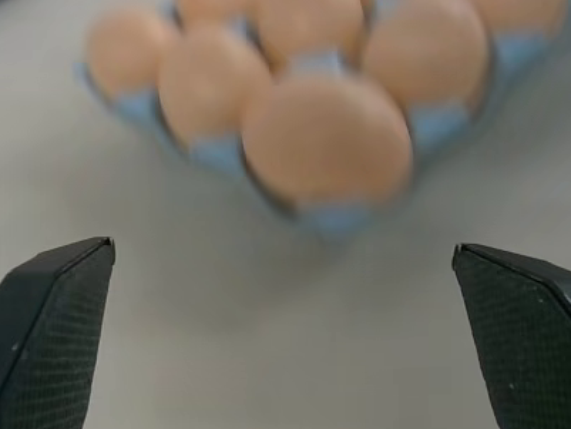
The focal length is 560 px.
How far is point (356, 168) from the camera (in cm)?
15.2
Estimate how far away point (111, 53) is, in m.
0.19
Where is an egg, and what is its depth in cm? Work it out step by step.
Location: (326, 140)
Opposite edges: (244, 145), (407, 133)
Span in pixels = sqrt((407 - 244)^2 + (145 - 133)^2) = 163 px
Physical span ≈ 4.6 cm
Distance = focal length * physical span / span in pixels = 560 * 4.6 / 163 = 15.8 cm
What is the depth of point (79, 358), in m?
0.08
